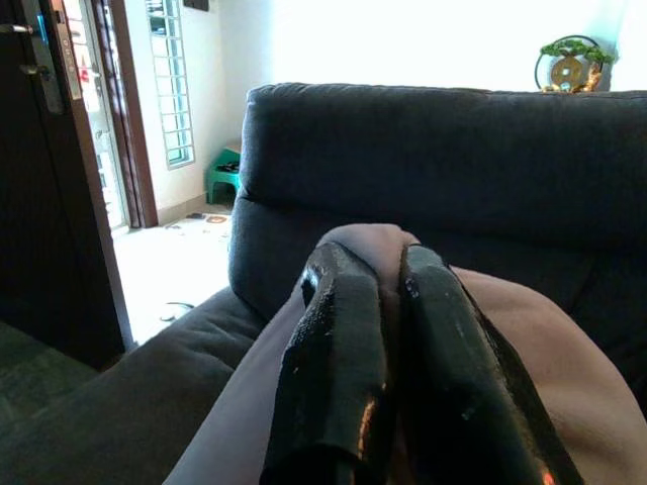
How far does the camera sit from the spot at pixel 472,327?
2.4 in
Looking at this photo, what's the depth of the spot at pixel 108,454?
17.2 in
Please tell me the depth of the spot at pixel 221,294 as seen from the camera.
29.6 in
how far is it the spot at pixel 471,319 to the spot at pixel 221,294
28.5 in
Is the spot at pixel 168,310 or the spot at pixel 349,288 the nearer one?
the spot at pixel 349,288
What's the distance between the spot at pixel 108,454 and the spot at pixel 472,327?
19.8 in
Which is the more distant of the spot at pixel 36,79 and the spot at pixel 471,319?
the spot at pixel 36,79
